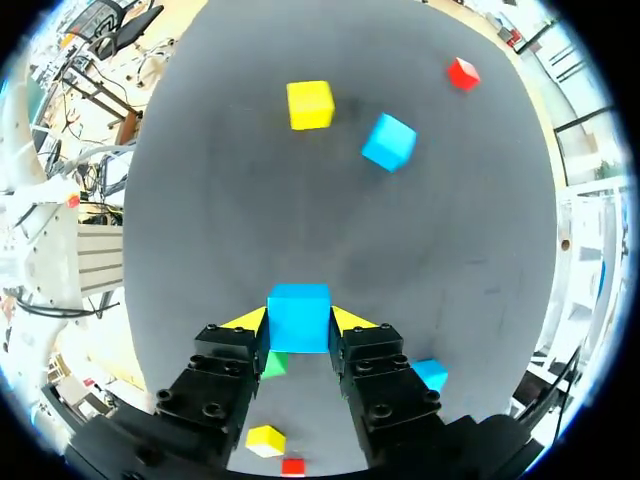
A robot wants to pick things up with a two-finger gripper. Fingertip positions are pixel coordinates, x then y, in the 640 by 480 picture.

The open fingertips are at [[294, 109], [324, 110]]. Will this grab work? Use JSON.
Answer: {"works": false, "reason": "too_narrow"}

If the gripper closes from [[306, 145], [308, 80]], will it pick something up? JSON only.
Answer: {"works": true}

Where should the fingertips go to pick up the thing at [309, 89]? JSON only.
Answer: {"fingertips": [[276, 111], [342, 108]]}

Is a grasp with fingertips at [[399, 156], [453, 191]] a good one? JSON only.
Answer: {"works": false, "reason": "finger_hits_object"}

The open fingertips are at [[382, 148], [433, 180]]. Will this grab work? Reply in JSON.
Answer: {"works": false, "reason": "finger_hits_object"}

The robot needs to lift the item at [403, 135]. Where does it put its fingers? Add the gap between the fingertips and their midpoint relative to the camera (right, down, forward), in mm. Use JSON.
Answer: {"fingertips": [[357, 130], [412, 162]], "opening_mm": 53, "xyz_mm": [65, -72, 155]}

